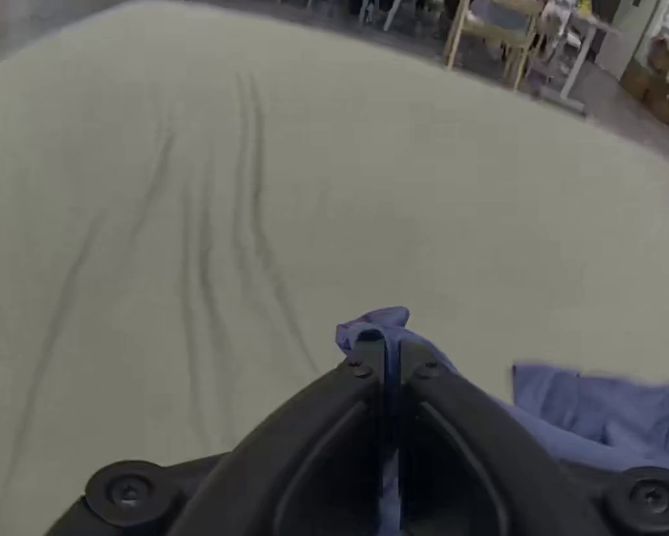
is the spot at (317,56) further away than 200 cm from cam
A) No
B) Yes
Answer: A)
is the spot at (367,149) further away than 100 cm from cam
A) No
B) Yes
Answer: A)
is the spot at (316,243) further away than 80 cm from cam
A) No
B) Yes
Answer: A)
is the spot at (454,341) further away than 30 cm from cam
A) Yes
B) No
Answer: A)
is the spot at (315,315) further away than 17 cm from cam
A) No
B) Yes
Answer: B)
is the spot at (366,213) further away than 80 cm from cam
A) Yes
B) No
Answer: B)
